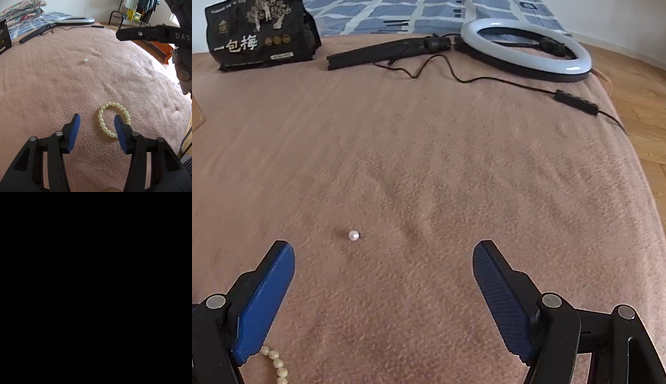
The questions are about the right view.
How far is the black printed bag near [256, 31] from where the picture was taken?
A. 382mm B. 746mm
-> A
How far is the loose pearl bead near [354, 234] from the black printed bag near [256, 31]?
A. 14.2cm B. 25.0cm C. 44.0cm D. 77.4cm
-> C
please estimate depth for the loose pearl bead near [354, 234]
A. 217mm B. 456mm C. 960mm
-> A
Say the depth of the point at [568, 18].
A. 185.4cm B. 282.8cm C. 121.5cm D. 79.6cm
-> C
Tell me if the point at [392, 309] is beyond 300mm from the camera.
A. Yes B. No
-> B
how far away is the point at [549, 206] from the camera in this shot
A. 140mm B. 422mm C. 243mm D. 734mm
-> C
